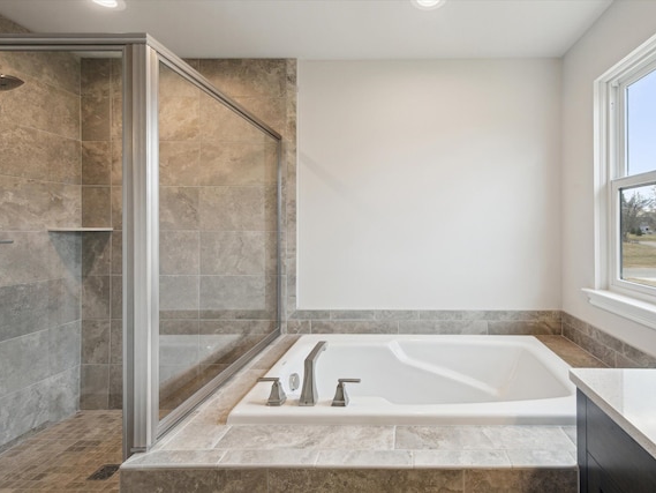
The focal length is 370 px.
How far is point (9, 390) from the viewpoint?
2.03 metres

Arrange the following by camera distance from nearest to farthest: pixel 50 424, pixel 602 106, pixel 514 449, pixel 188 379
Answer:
pixel 514 449 < pixel 188 379 < pixel 602 106 < pixel 50 424

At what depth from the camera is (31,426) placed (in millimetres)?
2147

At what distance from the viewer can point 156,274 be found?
1277 millimetres

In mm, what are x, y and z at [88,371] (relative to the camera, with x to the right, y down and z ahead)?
(-1536, 800, 2449)

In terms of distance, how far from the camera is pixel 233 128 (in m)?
2.02

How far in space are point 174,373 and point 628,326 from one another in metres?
1.96

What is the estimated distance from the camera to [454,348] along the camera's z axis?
2182mm

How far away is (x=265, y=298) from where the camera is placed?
232 cm

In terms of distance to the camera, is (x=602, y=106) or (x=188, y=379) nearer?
(x=188, y=379)

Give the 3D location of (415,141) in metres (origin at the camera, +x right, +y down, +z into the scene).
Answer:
(0.57, -0.68, 2.38)

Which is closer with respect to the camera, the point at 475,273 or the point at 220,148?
the point at 220,148

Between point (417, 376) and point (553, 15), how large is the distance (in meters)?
2.06

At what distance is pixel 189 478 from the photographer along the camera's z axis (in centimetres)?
110

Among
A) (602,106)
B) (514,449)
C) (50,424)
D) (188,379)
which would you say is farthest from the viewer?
(50,424)

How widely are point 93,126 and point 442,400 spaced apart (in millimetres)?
2740

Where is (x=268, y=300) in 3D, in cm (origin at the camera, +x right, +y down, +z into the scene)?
(-37, 34, 233)

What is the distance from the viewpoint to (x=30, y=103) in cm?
209

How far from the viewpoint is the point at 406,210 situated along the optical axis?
7.84 feet

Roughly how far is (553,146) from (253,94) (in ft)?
6.45

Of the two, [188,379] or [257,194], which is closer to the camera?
[188,379]

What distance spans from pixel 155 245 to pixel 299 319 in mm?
1339

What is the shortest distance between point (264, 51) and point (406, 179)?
3.95 feet
